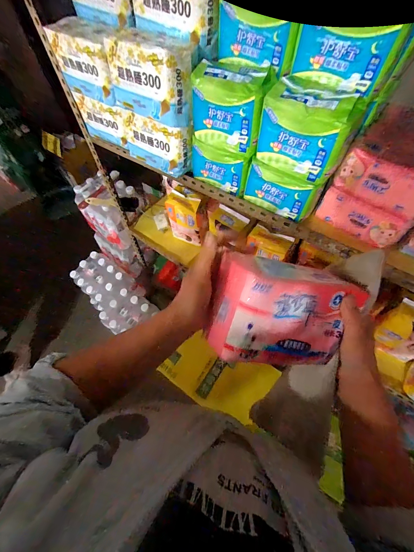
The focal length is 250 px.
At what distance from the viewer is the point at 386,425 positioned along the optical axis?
27.6cm

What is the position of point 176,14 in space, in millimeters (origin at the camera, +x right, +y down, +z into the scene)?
(-51, -430, 409)

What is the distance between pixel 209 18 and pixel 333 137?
0.283 metres

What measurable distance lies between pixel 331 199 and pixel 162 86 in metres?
0.356

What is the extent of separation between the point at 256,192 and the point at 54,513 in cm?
48.5

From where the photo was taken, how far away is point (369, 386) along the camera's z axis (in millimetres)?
292

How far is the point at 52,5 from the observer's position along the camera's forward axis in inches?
20.05

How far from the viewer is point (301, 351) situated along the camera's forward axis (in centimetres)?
29.6

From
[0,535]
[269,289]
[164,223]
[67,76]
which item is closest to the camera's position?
[0,535]

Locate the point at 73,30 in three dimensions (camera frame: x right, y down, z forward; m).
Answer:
(-0.266, -0.488, 0.495)

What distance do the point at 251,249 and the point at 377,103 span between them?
41.8 centimetres

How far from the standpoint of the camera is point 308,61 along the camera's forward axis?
0.365 m

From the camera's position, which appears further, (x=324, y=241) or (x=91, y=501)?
(x=324, y=241)

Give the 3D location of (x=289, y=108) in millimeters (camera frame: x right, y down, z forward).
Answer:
(117, -238, 353)

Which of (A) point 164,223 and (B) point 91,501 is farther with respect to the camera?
(A) point 164,223

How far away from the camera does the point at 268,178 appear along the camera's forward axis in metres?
0.446

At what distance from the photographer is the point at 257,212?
1.623ft

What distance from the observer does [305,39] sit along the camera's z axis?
1.150 feet

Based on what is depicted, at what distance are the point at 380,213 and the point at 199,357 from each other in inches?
27.40

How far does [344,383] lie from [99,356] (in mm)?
303

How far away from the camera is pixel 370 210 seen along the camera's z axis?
42.7 cm

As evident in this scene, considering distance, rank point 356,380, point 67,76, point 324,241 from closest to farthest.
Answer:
1. point 356,380
2. point 324,241
3. point 67,76

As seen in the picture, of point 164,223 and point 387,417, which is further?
point 164,223
